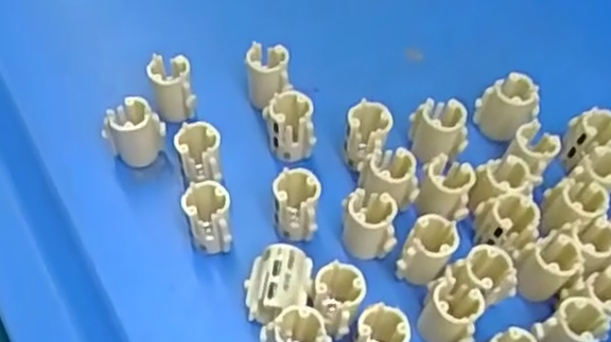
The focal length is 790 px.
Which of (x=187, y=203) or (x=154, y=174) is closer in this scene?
(x=187, y=203)

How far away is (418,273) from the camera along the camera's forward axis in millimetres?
238

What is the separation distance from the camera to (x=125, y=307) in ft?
0.77

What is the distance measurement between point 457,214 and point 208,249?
79 mm

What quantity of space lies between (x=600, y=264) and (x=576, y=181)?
0.095 ft

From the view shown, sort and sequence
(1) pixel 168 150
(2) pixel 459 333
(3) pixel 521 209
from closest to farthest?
1. (2) pixel 459 333
2. (3) pixel 521 209
3. (1) pixel 168 150

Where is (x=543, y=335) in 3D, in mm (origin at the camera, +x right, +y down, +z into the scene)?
(69, 48, 229)

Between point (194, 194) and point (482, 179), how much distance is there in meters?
0.09

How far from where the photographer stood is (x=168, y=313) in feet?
0.78

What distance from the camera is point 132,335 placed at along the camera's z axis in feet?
0.75

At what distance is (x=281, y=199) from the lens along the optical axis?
23.9 cm

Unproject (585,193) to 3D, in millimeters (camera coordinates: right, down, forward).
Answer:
(87, 7, 251)

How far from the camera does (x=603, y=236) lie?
0.799 feet

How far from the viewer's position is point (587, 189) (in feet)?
0.82

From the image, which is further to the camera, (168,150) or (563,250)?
(168,150)

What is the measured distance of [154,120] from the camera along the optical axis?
25.7 centimetres

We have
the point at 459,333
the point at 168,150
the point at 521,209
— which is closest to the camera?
the point at 459,333

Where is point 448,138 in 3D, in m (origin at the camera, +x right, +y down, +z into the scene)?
(0.046, -0.011, 0.261)

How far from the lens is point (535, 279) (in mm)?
239

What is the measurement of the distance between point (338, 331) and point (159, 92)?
0.338 feet

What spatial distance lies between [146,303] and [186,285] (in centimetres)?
1.4

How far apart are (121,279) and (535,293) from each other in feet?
0.42

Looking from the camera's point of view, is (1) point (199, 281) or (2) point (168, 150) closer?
(1) point (199, 281)
